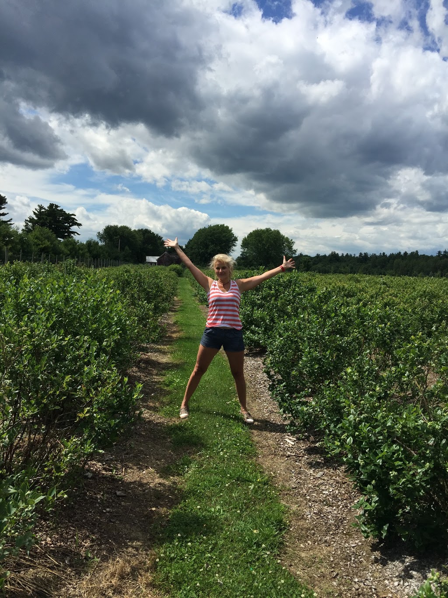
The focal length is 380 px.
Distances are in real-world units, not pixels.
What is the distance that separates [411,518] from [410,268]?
47.4 m

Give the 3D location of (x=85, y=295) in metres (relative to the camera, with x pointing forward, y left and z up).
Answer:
(4.65, 1.70, 0.05)

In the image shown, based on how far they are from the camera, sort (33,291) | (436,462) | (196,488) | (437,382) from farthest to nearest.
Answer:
1. (33,291)
2. (196,488)
3. (437,382)
4. (436,462)

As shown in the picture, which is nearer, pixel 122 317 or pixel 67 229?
pixel 122 317

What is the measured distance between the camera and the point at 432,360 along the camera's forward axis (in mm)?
3668

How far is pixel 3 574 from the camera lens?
6.21 feet

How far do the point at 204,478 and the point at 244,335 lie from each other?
5572 mm

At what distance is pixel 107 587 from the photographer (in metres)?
2.23

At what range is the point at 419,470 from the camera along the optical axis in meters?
2.21

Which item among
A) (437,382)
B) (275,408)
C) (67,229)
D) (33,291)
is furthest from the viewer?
(67,229)

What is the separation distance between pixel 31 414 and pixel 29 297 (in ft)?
6.64

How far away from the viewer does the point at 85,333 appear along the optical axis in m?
3.65

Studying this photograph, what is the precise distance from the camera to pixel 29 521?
6.65 ft

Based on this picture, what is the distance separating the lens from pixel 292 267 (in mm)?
5113

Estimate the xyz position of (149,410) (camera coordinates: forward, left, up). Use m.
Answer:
(5.32, 1.04, -1.56)

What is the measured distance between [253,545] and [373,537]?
2.80ft

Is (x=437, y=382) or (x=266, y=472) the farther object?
(x=266, y=472)

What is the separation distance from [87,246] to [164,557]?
53379mm

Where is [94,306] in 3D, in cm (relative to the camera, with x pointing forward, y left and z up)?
(429, 146, -9)

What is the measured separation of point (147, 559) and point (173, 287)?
20.8 meters

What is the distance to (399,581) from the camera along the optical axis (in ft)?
7.63

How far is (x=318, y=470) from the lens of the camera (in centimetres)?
389

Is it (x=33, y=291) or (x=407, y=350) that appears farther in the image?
(x=33, y=291)
